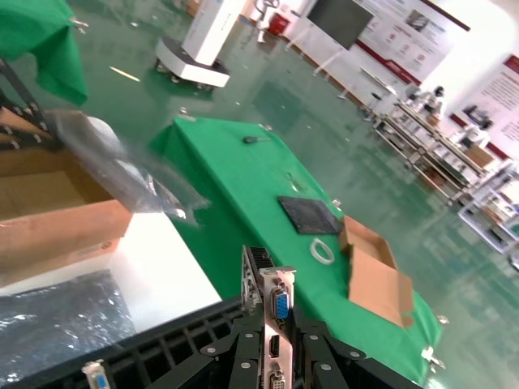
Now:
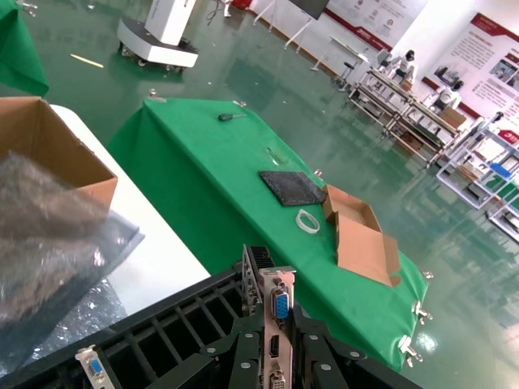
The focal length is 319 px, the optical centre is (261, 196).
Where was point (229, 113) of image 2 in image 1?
[253, 136]
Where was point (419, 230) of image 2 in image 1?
[436, 269]
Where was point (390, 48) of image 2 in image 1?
[419, 82]
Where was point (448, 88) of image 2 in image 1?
[477, 127]
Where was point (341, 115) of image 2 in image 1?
[365, 144]
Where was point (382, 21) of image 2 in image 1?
[413, 56]
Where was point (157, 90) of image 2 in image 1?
[188, 108]
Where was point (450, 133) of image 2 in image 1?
[475, 172]
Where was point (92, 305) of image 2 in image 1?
[103, 317]
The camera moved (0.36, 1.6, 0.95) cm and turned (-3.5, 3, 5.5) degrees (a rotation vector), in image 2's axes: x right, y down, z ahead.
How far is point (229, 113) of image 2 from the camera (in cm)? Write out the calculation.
Match in image 1: (253, 136)
Lens distortion: small
Without the rotation = (253, 136) rotated by (3.5, -3, -5.5) degrees = (229, 117)
Disparity in y = 117 - 113 = 4 px, too small to triangulate
Depth ≈ 142.0 cm
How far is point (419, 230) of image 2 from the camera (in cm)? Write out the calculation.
Match in image 1: (436, 269)
Lens distortion: small
Without the rotation = (436, 269) rotated by (3.5, -3, -5.5) degrees = (418, 231)
Disparity in x = 418 - 419 = -1 px, too small to triangulate
Depth ≈ 367.1 cm
